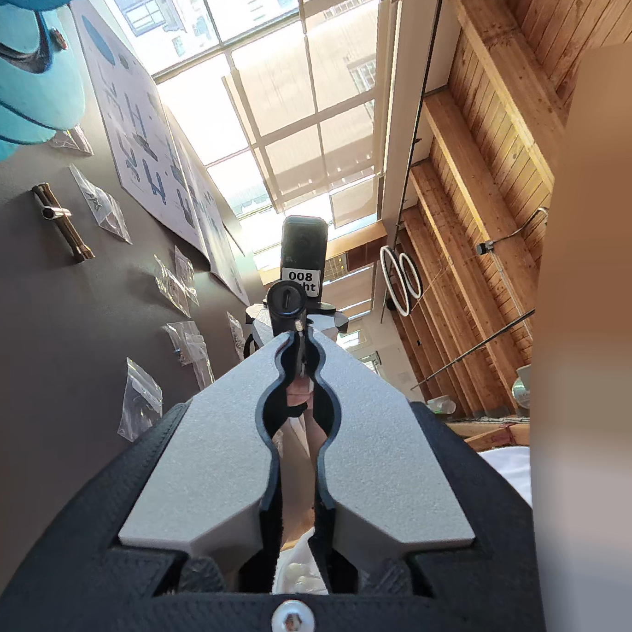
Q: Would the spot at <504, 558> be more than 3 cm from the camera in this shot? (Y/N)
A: Y
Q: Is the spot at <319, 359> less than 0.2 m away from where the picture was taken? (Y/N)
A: Y
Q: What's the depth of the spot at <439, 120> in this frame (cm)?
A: 468.2 cm
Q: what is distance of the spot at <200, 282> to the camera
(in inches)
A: 18.8 in
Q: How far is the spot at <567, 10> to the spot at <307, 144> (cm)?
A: 285.5 cm
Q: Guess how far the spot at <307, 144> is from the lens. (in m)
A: 5.094 m
